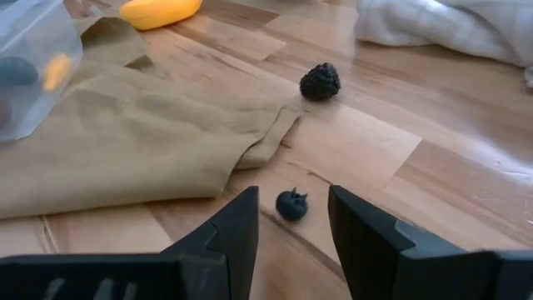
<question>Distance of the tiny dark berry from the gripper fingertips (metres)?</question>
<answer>0.017 m</answer>
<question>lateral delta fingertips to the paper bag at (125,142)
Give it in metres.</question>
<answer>0.109 m to the left</answer>
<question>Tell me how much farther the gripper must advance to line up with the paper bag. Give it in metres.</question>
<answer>0.075 m</answer>
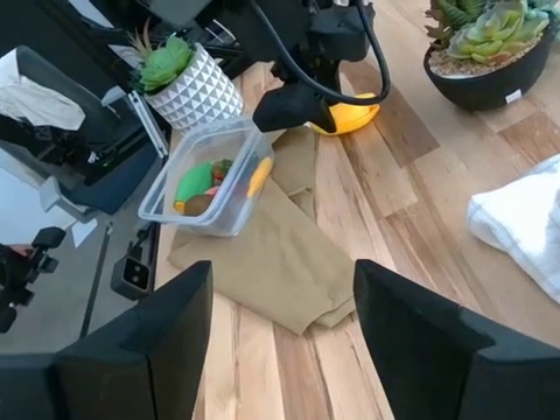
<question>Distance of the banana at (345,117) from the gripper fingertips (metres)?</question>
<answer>0.388 m</answer>
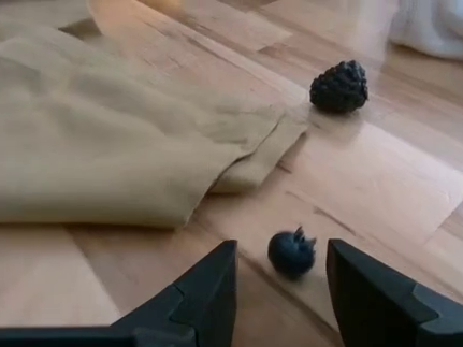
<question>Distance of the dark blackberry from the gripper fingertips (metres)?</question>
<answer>0.089 m</answer>
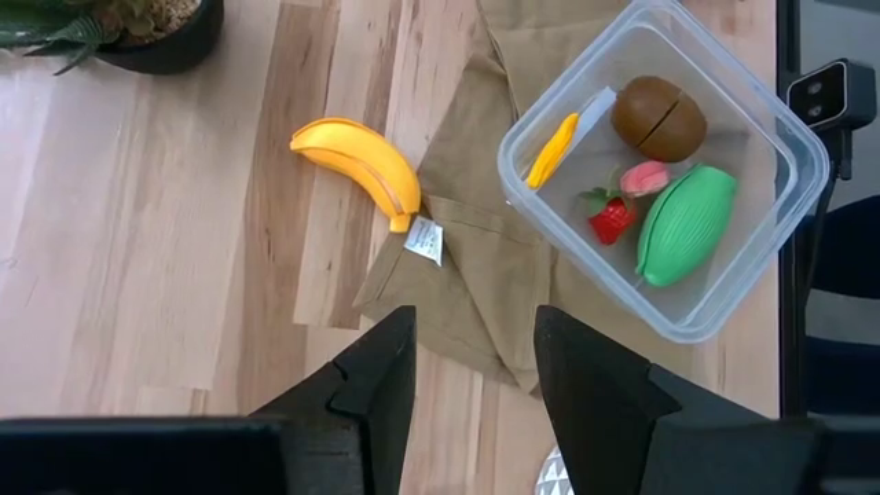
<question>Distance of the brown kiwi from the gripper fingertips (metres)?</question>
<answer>0.259 m</answer>
